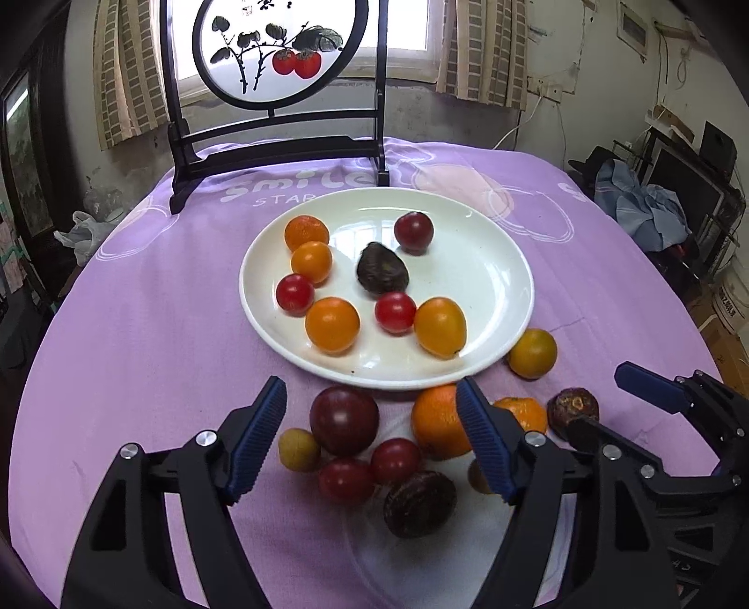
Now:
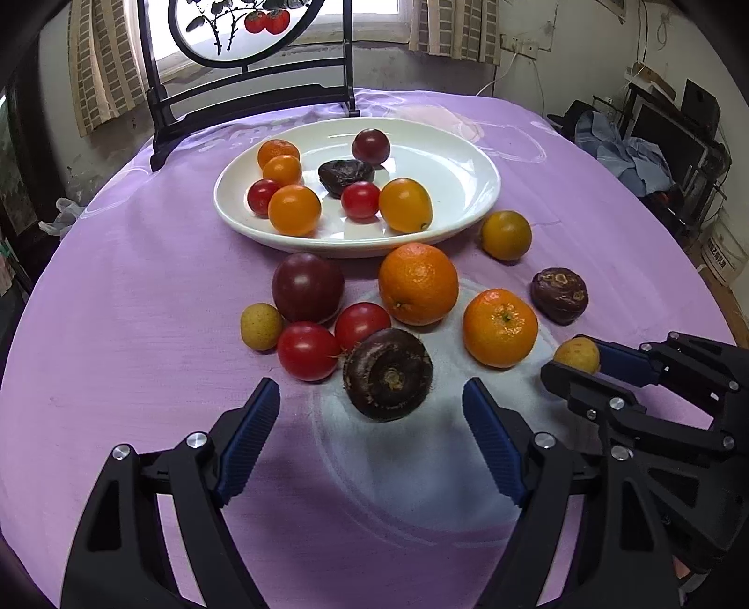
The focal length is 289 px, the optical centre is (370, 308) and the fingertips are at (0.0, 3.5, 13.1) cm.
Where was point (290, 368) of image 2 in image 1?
[328, 496]
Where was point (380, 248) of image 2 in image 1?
[416, 386]
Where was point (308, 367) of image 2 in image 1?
[345, 497]
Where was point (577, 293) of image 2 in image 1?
[590, 417]
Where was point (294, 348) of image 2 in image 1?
[334, 483]
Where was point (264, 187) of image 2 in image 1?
[294, 285]
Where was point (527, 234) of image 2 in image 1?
[553, 355]
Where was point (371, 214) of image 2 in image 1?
[406, 329]
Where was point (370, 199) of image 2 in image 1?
[405, 316]
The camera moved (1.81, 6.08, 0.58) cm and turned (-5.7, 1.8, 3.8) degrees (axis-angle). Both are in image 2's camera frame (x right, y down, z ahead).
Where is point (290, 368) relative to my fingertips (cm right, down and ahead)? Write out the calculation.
In image 1: (328, 496)
Lens distortion: too large to triangulate
Depth by eye ≈ 13.3 cm
Right of the camera ≈ -3.9 cm
Down from the camera ≈ 2.9 cm
From the fingertips = (right, down, depth) - fingertips = (-3.9, 2.9, 13.3) - (0.0, 3.5, 13.1) = (-3.9, -0.6, 0.2) cm
Between the fingers? maybe
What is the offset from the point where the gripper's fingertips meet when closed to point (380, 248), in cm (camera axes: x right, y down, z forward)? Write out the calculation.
In image 1: (416, 386)
Lens distortion: small
Without the rotation = (416, 386) rotated by (5.7, -1.8, -3.8) degrees = (410, 353)
Shift in y = 353 - 248 = 105 px
Pixels from centre = 353 - 308 = 45 px
Depth = (focal length × move down - pixels from centre × move ahead) / shift = (289 × 6.08 - 45 × 0.58) / 105 = (1757.12 - 26.1) / 105 = 1731.02 / 105 = 16.5 cm
Right of the camera = (x - centre x) × depth / focal length = (380 - 370) × 16.5 / 289 = 0.6 cm
Down from the camera = (y - centre y) × depth / focal length = (248 - 308) × 16.5 / 289 = -3.4 cm
From the fingertips = (right, down, depth) - fingertips = (0.6, -3.4, 16.5) - (0.0, 3.5, 13.1) = (0.6, -6.9, 3.4) cm
Between the fingers? no
